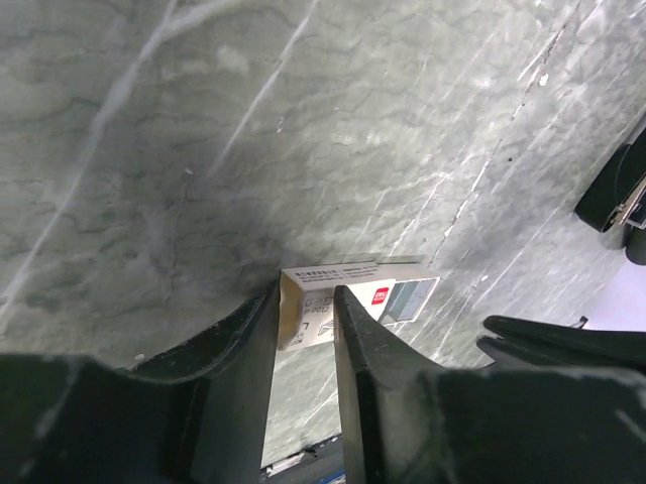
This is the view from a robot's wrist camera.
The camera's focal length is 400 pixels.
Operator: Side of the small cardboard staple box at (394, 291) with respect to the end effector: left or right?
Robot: Right.
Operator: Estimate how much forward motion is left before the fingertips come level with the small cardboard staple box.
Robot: 2cm.
